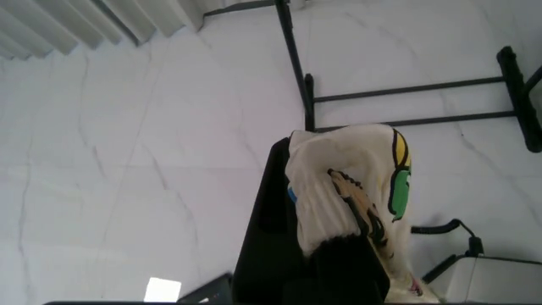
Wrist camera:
1. How much extra distance from the camera does the spot at (62, 252) have compared with the spot at (518, 145)? Use a full sentence.
In this image, the spot at (62, 252) is behind the spot at (518, 145) by roughly 27.6 cm.
2. Camera-to-spot at (360, 19) range? Use a full sentence.
The camera sees the spot at (360, 19) at a depth of 125.2 cm.
3. Need depth of the spot at (343, 71) from the camera. Use a full sentence.
Seen from the camera, the spot at (343, 71) lies at a depth of 116.9 cm.
